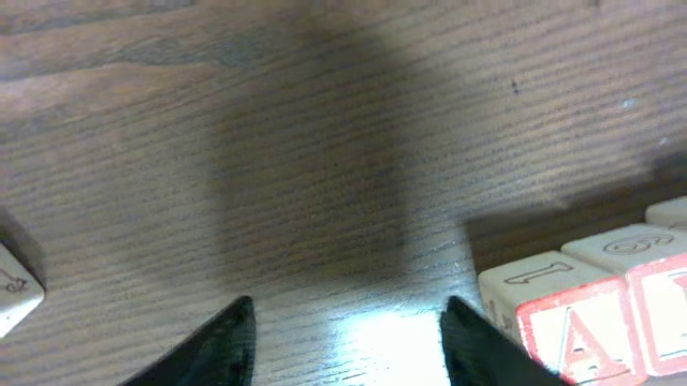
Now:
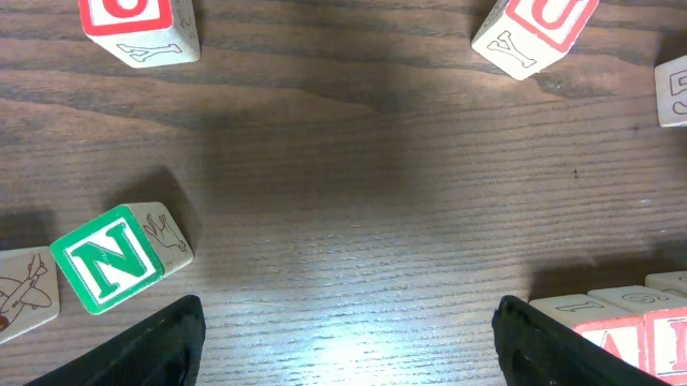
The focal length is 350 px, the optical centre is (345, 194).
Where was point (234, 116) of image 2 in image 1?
[50, 116]
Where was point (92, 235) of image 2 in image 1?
out of view
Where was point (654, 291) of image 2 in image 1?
[656, 230]
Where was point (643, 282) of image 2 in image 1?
[643, 218]
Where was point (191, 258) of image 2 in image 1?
[39, 297]
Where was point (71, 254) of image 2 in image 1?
out of view
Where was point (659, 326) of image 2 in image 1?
[653, 286]
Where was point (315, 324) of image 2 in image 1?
hidden
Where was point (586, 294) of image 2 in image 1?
[559, 250]
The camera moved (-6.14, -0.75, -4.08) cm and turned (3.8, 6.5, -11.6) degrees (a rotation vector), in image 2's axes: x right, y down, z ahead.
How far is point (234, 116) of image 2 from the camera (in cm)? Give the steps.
In image 1: (50, 116)
Lens distortion: small
Without the rotation = (50, 116) rotated by (-3.8, -6.5, 11.6) degrees = (4, 66)
Shift in x = 4 − 234 = -230 px
Pixels from centre = 4 − 345 = -341 px
Depth = (focal length × move right − pixels from centre × move ahead) ÷ shift = (350 × (-6.14) − (-341) × (-4.08)) ÷ (-230) = (-2149 − 1391.28) ÷ (-230) = -3540.28 ÷ (-230) = 15.4 cm
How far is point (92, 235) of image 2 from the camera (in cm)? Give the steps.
In image 1: out of view, so can't triangulate
Estimated depth ≈ 11.8 cm
